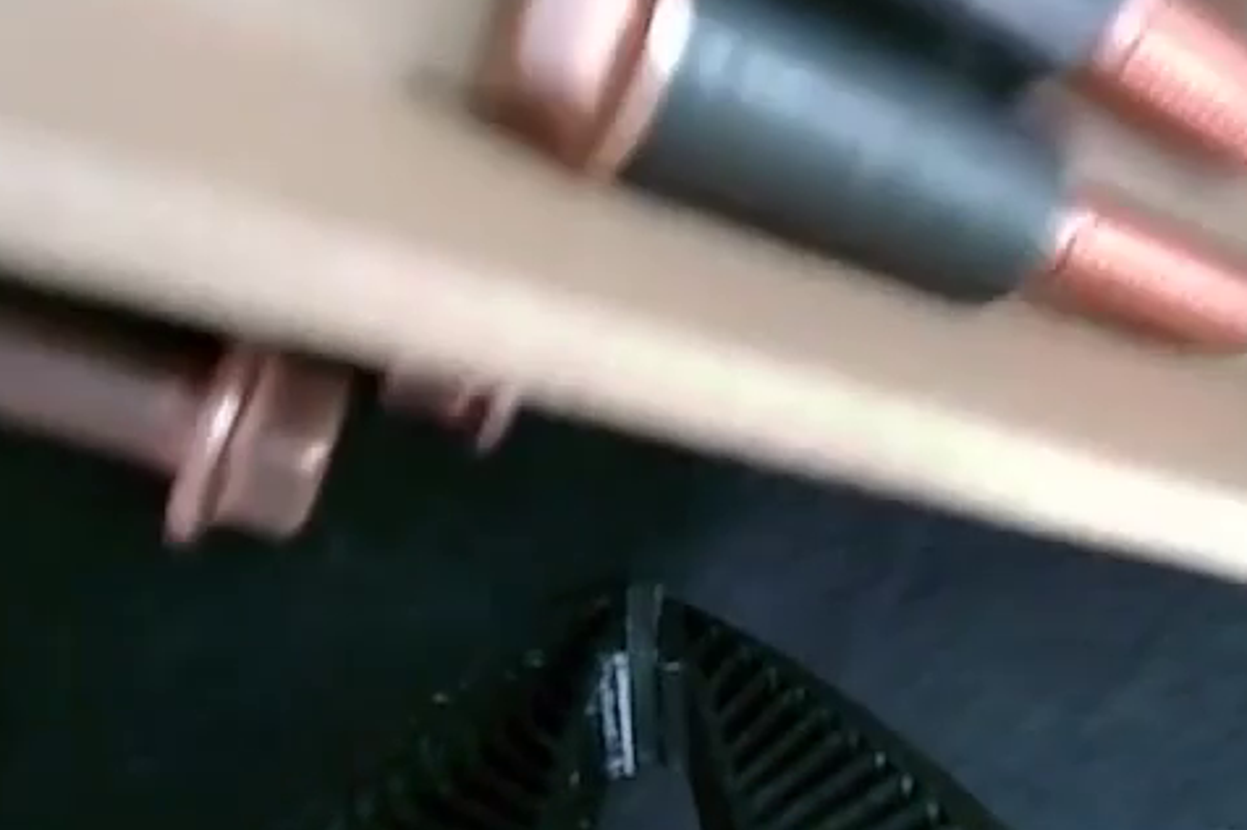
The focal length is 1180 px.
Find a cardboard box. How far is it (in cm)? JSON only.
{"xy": [210, 48], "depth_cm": 10.4}
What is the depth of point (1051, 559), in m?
0.14
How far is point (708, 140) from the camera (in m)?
0.11
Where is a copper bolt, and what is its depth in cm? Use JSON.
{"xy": [1125, 268], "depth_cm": 12.9}
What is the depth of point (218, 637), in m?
0.13
